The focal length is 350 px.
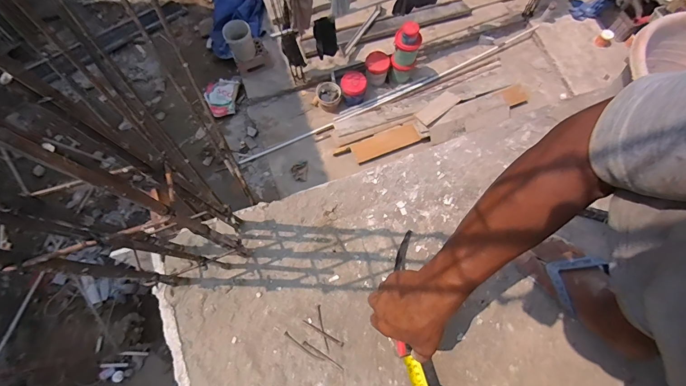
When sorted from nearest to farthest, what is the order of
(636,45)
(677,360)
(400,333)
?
(677,360) < (400,333) < (636,45)

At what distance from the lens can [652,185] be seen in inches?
8.68

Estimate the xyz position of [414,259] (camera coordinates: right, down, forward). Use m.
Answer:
(0.123, 0.114, 0.590)

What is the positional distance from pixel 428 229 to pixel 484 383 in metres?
0.251

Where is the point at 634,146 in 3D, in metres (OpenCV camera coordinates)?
(0.192, -0.030, 0.222)

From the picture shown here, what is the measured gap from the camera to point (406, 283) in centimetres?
40.0

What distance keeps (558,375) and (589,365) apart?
0.055 meters

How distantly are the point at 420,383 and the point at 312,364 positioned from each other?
16.6 centimetres

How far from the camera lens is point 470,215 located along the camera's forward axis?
1.084ft

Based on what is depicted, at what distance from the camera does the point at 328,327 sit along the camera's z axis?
0.556m

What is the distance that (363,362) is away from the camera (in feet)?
1.777

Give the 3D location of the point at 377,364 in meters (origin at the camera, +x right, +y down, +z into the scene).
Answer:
(0.055, 0.266, 0.540)

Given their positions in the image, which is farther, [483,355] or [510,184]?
[483,355]

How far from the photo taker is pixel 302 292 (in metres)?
0.573

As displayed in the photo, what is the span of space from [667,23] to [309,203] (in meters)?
0.628

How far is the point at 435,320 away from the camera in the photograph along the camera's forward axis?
14.47 inches

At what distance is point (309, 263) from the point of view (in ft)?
1.928

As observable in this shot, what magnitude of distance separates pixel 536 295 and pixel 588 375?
13.6cm

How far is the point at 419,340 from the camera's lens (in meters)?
0.394

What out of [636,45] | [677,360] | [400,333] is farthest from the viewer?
[636,45]

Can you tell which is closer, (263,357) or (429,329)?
(429,329)

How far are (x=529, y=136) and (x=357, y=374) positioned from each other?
1.740 ft

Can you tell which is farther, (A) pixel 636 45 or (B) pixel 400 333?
(A) pixel 636 45
